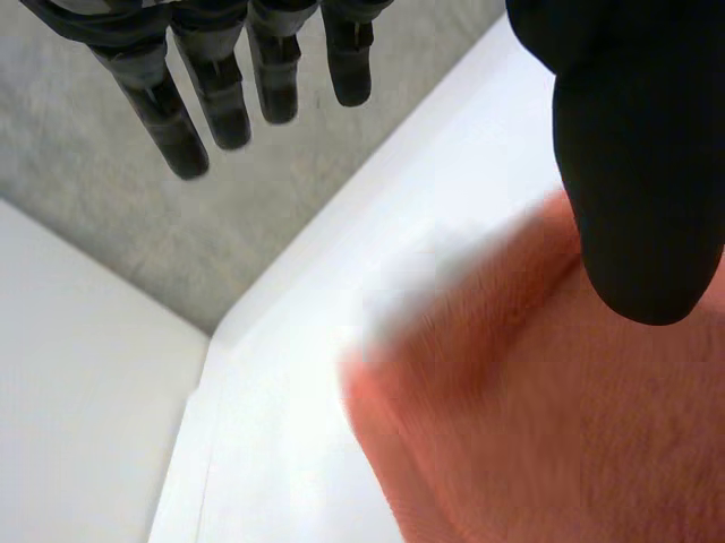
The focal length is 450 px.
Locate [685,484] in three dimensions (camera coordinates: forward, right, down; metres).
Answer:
(0.118, 0.086, 0.056)

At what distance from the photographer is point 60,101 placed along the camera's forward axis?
1.735 ft

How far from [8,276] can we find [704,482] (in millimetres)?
592

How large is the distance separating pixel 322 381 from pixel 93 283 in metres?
0.413

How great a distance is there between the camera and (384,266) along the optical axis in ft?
1.110

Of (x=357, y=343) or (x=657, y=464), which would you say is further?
(x=357, y=343)

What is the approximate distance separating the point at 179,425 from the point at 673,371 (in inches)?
18.05

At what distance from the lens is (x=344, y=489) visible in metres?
0.212

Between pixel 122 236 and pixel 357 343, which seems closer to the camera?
pixel 357 343

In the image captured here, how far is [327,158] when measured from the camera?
2.003 ft

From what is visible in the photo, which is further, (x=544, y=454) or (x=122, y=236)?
(x=122, y=236)

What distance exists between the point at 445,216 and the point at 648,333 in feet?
0.591

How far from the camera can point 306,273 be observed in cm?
48.2

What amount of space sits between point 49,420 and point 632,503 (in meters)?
0.433

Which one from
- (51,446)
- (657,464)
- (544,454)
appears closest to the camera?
(657,464)

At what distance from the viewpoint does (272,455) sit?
11.14 inches

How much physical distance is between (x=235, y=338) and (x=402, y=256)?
294mm

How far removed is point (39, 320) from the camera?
455mm

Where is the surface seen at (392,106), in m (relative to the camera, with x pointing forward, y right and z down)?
(0.601, 0.039, -0.228)

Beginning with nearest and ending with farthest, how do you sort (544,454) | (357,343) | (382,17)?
(544,454) < (357,343) < (382,17)

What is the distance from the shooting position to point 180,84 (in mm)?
541

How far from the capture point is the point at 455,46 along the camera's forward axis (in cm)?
58.7

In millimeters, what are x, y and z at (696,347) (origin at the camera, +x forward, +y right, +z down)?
(138, 104, 23)
